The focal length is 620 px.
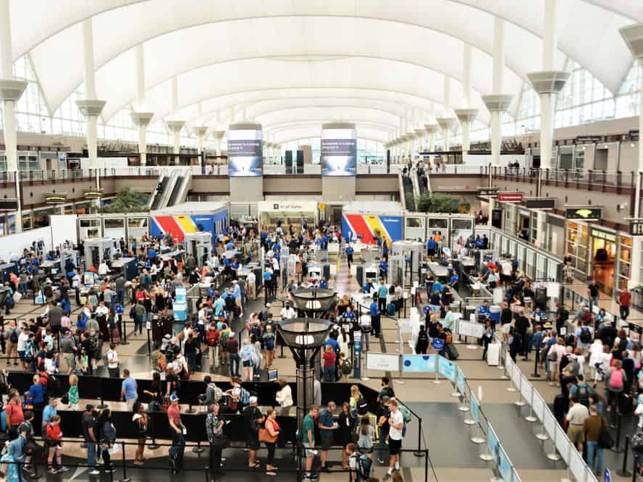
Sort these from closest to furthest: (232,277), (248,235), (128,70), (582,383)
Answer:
1. (582,383)
2. (232,277)
3. (248,235)
4. (128,70)

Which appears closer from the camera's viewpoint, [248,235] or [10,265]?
[10,265]

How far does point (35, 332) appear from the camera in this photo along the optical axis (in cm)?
1449

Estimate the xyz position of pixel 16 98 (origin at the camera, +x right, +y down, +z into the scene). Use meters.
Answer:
(-16.17, -7.54, 32.78)

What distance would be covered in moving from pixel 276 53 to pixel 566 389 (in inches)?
1850

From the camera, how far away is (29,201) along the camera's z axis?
108 feet

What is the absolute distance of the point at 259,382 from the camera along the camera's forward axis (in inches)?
462

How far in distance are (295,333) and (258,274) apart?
596 inches

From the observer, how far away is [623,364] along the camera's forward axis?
1226 centimetres

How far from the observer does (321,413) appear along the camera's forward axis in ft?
32.0

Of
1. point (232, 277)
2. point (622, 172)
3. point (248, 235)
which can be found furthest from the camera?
point (248, 235)

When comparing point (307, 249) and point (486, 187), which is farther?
point (486, 187)

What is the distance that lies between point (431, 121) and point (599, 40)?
3470 cm

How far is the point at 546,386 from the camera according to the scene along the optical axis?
44.1 feet

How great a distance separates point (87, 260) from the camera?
26905mm

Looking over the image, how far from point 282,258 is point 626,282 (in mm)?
12608

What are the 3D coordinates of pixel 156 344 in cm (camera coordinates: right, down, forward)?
(-438, 275, 1643)

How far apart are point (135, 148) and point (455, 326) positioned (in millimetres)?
64185

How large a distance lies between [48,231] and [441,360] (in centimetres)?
2247

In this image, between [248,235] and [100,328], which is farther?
[248,235]

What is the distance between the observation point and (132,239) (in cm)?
3180

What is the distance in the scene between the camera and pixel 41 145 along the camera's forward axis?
49.9 meters

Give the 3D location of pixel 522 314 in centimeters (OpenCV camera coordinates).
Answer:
(523, 191, 1634)
